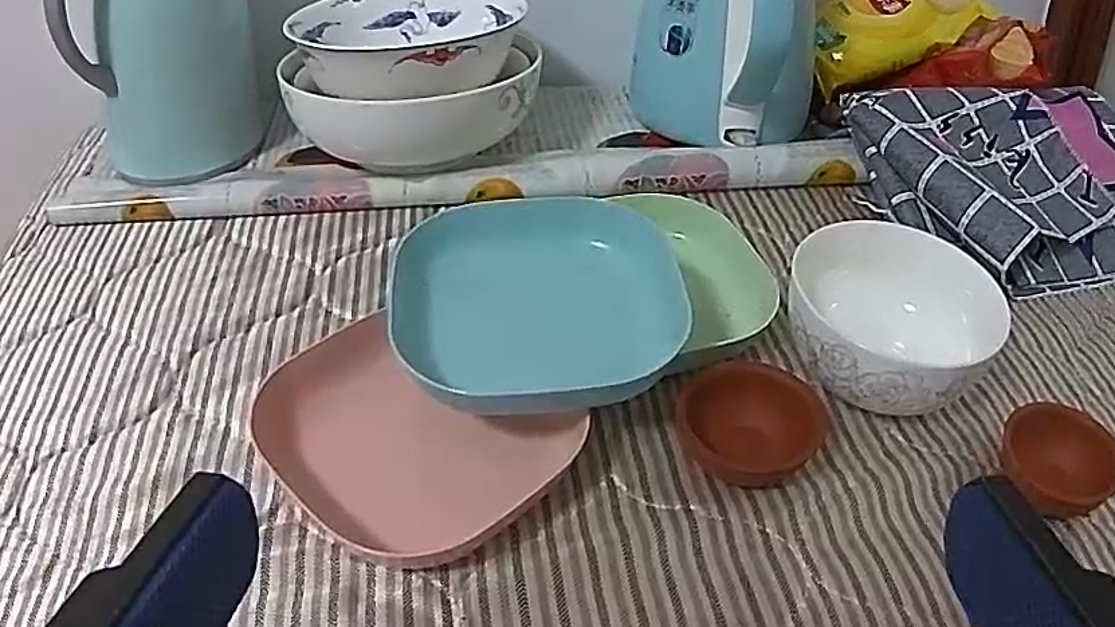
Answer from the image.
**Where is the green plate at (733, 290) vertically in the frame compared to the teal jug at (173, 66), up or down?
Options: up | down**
down

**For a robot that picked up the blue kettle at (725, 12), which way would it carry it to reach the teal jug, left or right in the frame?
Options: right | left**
left

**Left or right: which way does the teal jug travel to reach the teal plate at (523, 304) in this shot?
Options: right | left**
right

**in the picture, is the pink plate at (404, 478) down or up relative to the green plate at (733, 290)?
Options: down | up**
down

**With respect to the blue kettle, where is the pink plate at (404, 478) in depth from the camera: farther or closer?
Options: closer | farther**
closer

